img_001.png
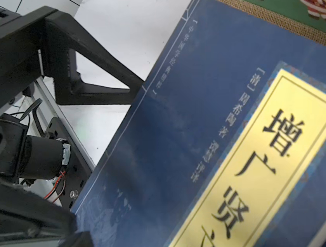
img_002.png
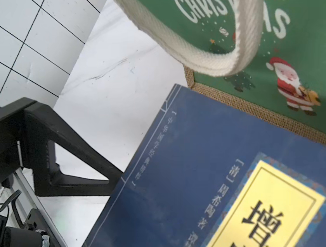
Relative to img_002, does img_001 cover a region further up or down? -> down
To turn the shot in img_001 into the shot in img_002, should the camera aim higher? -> yes
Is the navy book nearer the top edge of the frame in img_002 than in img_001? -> no
